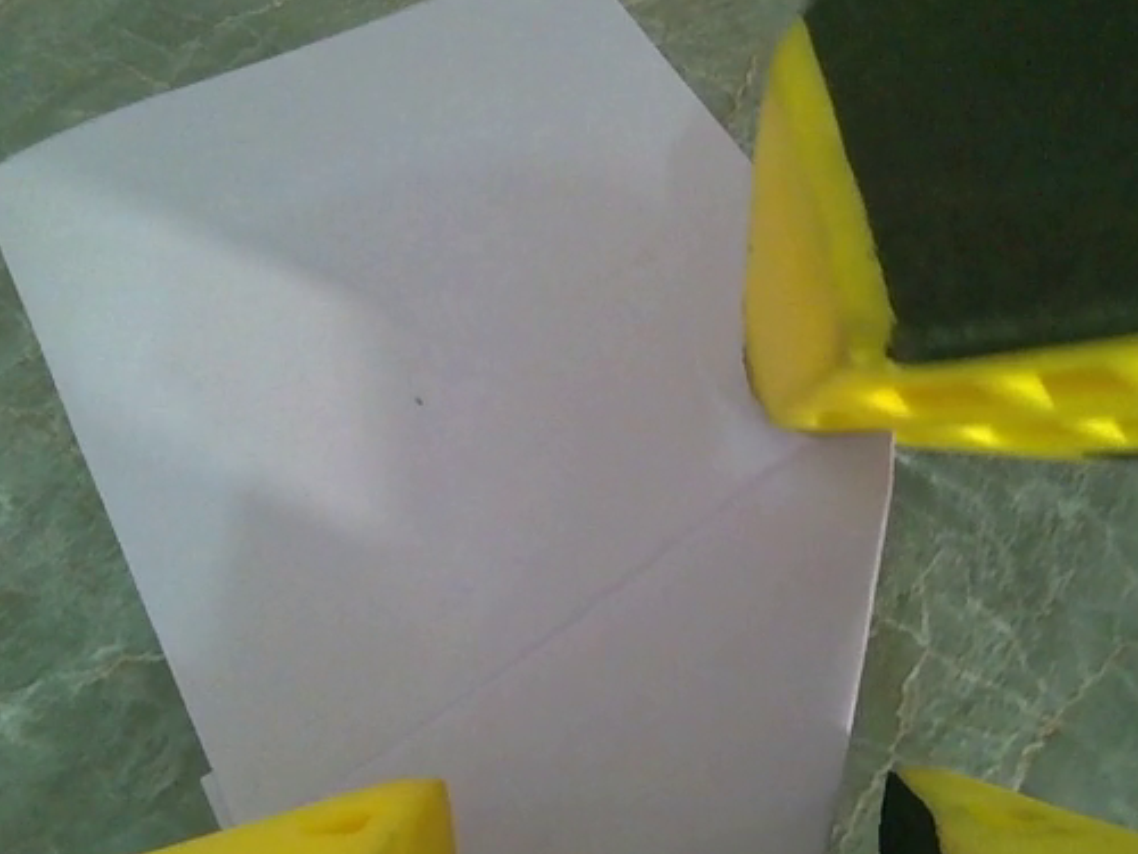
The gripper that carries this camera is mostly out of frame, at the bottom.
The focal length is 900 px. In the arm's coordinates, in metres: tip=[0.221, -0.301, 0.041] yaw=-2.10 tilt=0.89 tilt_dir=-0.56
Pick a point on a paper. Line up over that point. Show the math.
Paper: at (383, 294)
Going straight down, the gripper lands at: (654, 842)
Error right in the picture ~ -0.048 m
Error up in the picture ~ 0.090 m
Picture right, in the arm's axes = (cos(yaw), sin(yaw)) = (cos(-2.10), sin(-2.10)) = (-0.505, -0.863)
Picture up, in the arm's axes = (-sin(yaw), cos(yaw)) = (0.863, -0.505)
Move = error right * picture right + error up * picture up = -0.048 * (-0.505, -0.863) + 0.090 * (0.863, -0.505) = (0.102, -0.004) m
Goal = tip + move = (0.221, -0.301) + (0.102, -0.004) = (0.323, -0.305) m
Length of the move = sqrt(0.102**2 + (-0.004)**2) = 0.102 m
Lined up before the move (within 0.02 m)? 0.102 >= 0.02, so no
